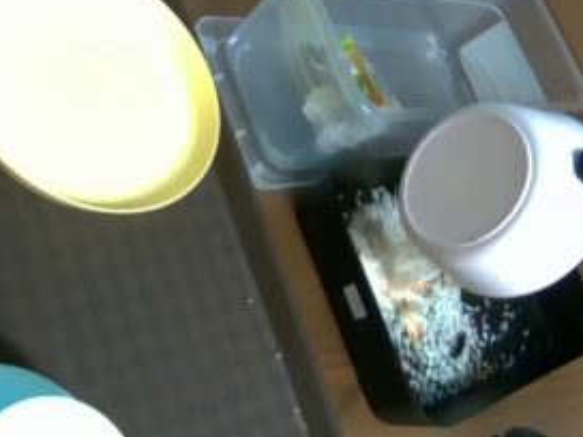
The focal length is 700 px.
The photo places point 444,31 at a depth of 70.1 cm.
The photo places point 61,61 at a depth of 41.3 cm.
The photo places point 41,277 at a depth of 35.4 cm.
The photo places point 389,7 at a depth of 60.5 cm.
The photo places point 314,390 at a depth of 44.5 cm.
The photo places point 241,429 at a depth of 40.5 cm.
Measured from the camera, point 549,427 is 60.7 cm away.
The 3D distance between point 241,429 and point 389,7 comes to 37.5 cm.
